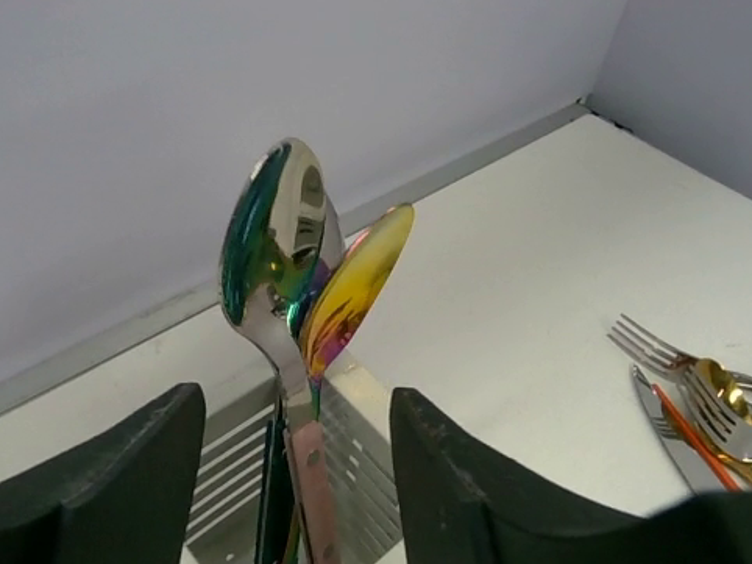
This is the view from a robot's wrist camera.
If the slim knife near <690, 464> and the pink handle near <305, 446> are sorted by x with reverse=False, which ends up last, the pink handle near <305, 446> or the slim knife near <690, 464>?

the slim knife

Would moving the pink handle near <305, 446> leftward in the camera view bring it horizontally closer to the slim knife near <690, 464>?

no

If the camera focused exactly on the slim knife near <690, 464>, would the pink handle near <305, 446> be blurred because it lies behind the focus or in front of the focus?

in front of the focus

